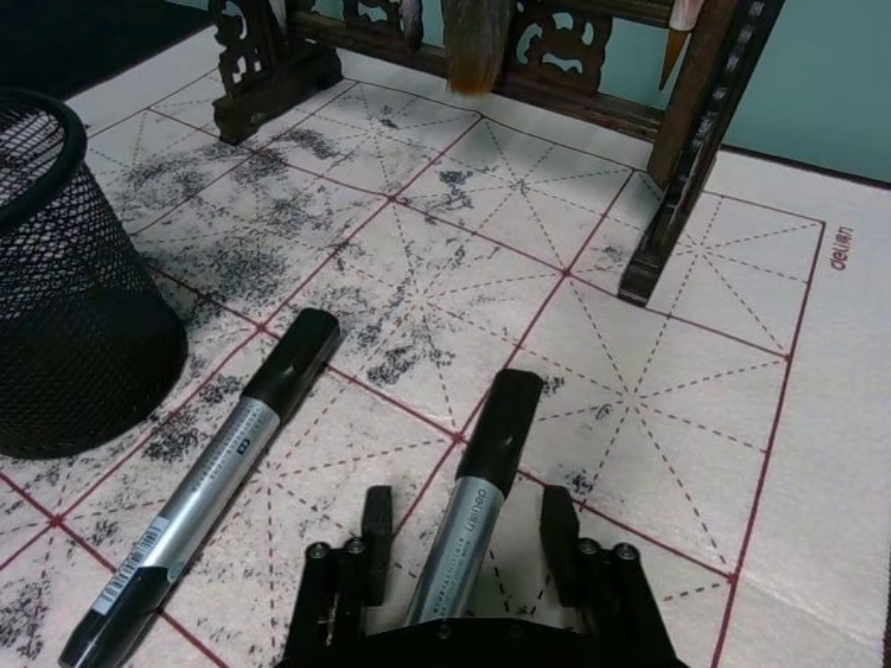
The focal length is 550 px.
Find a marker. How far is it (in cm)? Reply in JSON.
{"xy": [113, 626], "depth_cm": 15.2}
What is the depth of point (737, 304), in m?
0.24
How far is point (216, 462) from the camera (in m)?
0.18
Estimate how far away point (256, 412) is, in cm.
19.5
